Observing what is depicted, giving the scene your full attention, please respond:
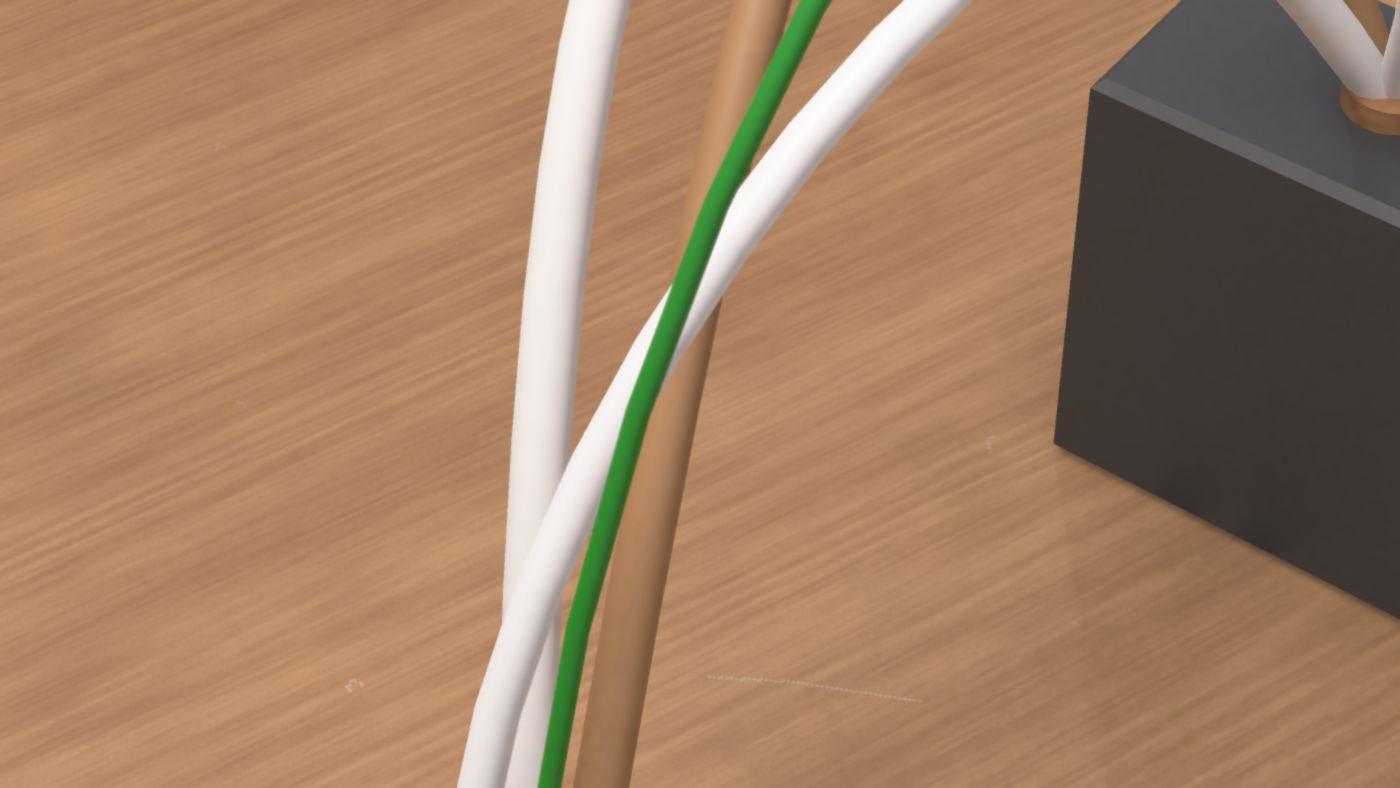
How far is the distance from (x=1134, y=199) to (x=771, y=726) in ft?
0.40

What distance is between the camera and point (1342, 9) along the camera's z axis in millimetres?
610

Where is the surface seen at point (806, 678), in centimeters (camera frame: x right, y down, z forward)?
(2.1, 5.5, 66.2)

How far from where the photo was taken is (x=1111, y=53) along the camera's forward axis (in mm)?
796

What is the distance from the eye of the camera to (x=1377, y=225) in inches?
24.10

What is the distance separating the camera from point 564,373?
493 mm

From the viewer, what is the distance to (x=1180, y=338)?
661mm

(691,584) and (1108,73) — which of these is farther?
(691,584)

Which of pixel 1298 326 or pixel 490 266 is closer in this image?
pixel 1298 326

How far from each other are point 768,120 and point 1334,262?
23.1cm

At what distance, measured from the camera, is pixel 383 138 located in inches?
30.51

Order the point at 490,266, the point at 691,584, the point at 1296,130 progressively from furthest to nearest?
the point at 490,266 > the point at 691,584 > the point at 1296,130

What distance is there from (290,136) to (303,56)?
2.9 cm

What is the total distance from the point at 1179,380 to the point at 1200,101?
0.06 meters

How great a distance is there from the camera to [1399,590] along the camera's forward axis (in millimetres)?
665

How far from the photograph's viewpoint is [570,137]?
48.8 cm

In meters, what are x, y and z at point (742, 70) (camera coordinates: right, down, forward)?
(0.006, -0.046, 0.490)

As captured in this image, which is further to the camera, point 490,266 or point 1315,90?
point 490,266

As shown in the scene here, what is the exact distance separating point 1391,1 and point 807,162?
38.2 centimetres

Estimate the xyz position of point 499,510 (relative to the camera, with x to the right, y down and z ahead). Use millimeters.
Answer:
(-41, 24, 693)

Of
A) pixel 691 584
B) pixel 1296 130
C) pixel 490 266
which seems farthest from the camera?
pixel 490 266

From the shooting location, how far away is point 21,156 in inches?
30.34

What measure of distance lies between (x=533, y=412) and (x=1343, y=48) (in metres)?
0.20
